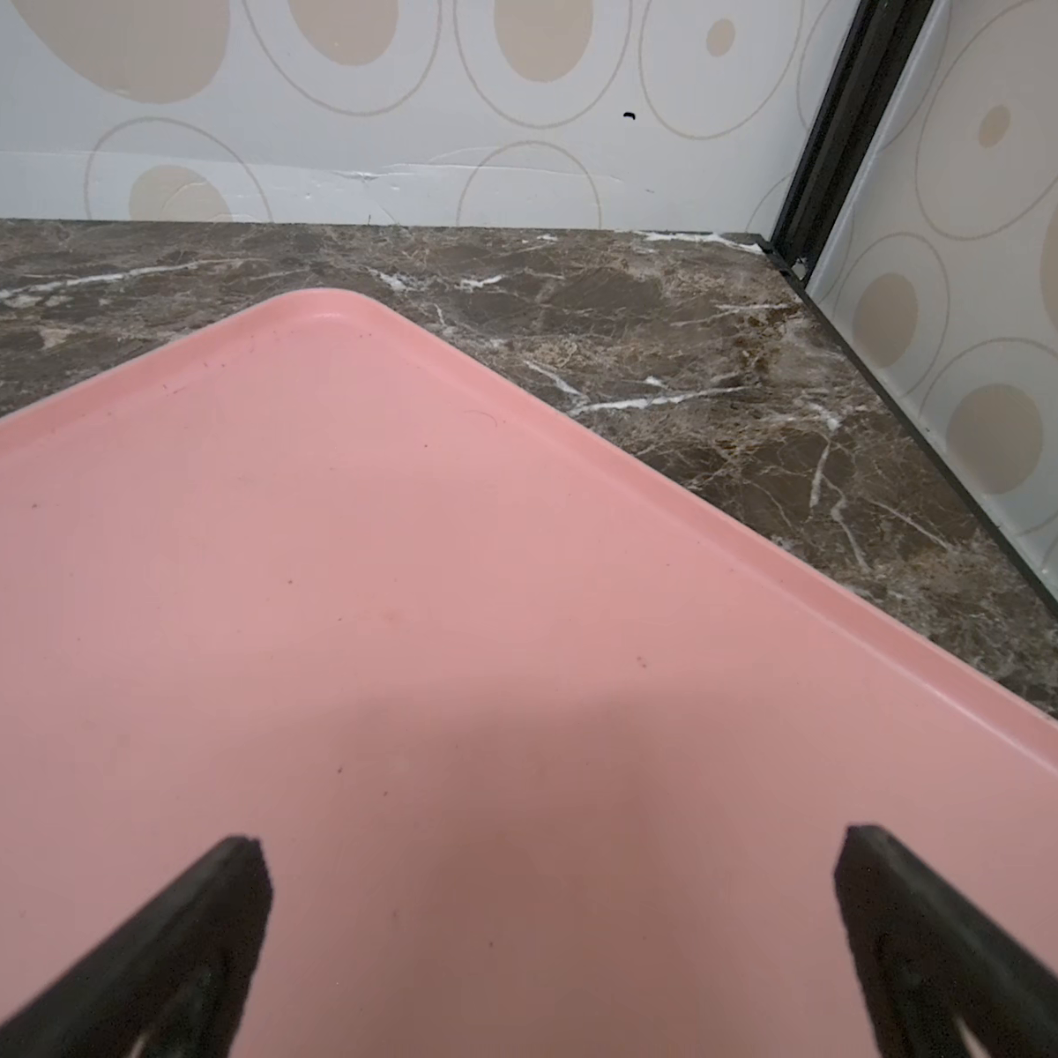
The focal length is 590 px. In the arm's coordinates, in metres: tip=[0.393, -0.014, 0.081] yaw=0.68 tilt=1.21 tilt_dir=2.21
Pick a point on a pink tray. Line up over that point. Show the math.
Pink tray: pixel (286, 592)
Where the gripper would land: (520, 943)
Error right in the picture: about -0.080 m
Error up in the picture: about 0.090 m
Picture right, in the arm's axes = (cos(yaw), sin(yaw)) = (cos(0.68), sin(0.68)) = (0.778, 0.629)
Picture up, in the arm's axes = (-sin(yaw), cos(yaw)) = (-0.629, 0.778)
Move = error right * picture right + error up * picture up = -0.080 * (0.778, 0.629) + 0.090 * (-0.629, 0.778) = (-0.119, 0.020) m
New position = tip + move = (0.393, -0.014) + (-0.119, 0.020) = (0.274, 0.006) m
Distance to move = sqrt((-0.119)^2 + 0.020^2) = 0.121 m
Lined up before moving (within 0.02 m)? 0.121 >= 0.02, so no
